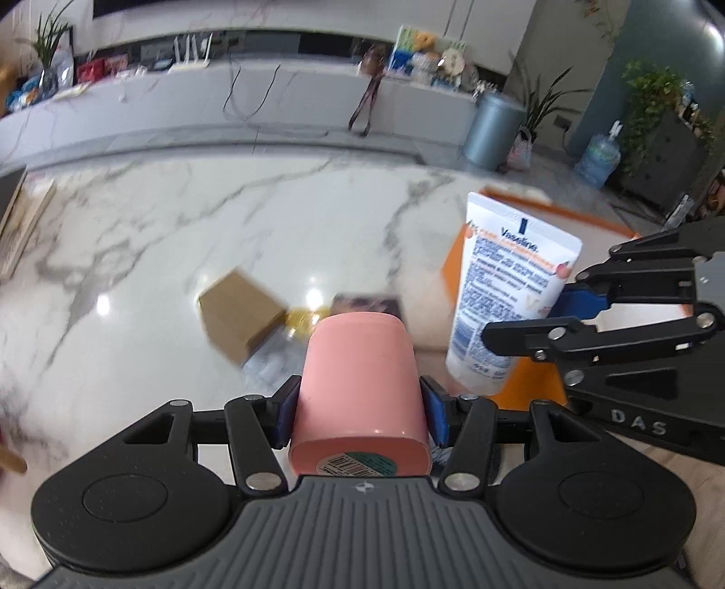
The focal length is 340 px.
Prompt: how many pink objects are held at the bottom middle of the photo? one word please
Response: one

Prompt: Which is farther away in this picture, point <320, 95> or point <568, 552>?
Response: Point <320, 95>.

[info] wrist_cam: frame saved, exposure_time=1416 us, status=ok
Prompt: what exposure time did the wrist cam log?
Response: 1416 us

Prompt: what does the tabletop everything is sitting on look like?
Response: it's a shiny white marble-look surface with grey veins.

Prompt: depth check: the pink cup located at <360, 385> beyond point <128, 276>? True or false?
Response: False.

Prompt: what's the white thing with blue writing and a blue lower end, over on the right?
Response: it's a vaseline squeeze tube.

